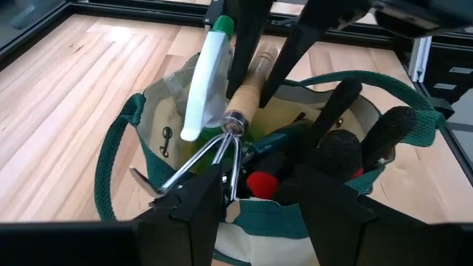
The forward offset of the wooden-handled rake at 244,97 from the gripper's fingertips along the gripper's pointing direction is 4.5 centimetres.
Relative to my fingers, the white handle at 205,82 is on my left.
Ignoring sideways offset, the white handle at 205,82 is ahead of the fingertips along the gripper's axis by 6.9 centimetres.
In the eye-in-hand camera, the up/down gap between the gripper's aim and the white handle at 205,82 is 3.3 centimetres up.
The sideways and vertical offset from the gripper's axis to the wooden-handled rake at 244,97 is 0.7 centimetres left and 2.8 centimetres up.
